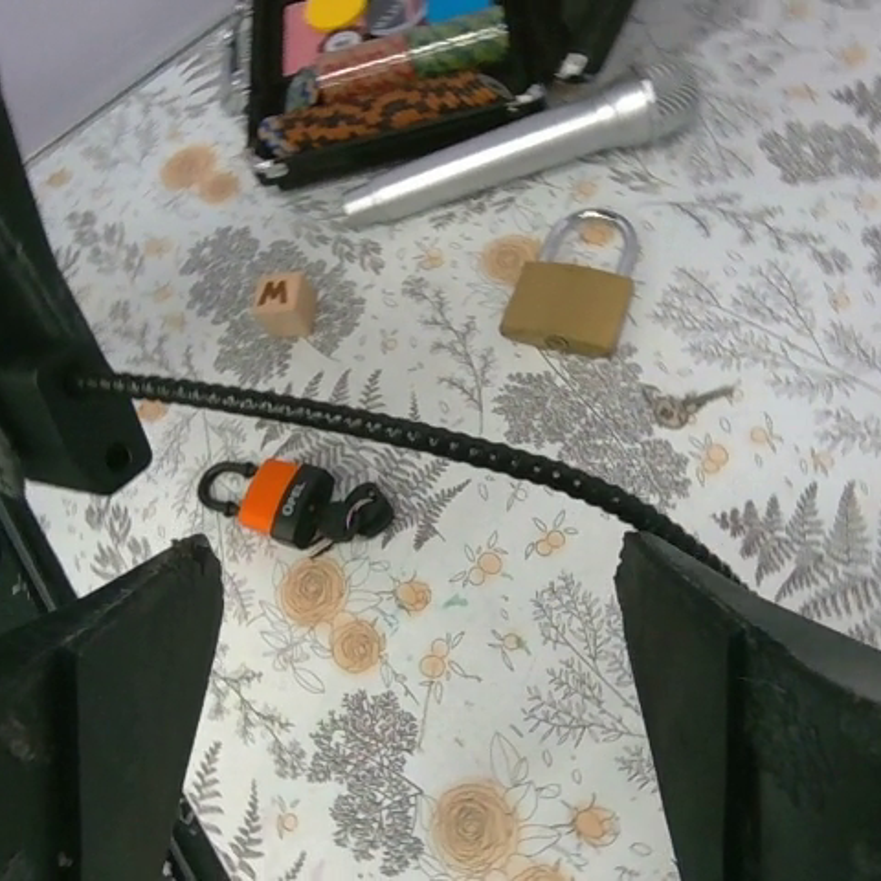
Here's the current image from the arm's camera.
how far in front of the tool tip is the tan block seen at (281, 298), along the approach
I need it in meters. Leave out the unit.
0.305

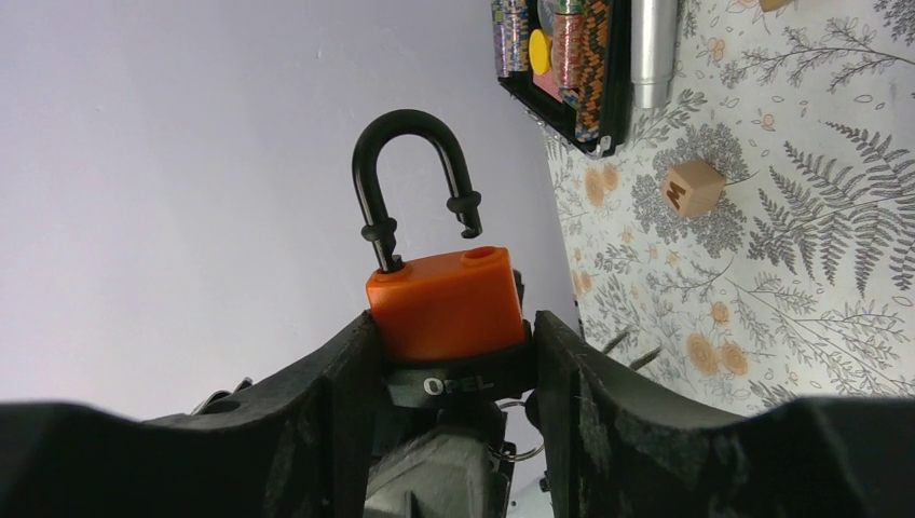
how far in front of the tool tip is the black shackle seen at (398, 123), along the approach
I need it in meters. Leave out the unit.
0.027

